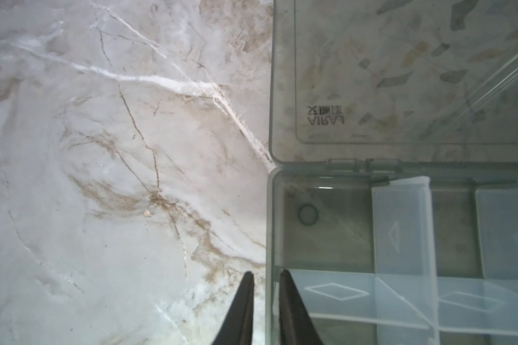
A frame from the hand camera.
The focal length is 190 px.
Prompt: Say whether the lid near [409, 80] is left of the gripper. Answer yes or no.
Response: no

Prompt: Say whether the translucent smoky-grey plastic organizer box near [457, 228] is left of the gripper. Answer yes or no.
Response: no

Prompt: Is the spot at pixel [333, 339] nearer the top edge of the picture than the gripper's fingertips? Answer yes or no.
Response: no

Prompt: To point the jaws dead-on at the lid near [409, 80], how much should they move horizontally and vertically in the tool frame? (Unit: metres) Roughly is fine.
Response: right by 0.12 m, up by 0.08 m

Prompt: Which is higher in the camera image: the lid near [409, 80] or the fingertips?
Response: the lid near [409, 80]

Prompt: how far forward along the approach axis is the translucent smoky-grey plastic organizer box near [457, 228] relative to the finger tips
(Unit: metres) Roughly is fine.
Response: ~0.05 m

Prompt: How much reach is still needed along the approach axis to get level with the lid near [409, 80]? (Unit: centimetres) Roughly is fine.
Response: ~11 cm

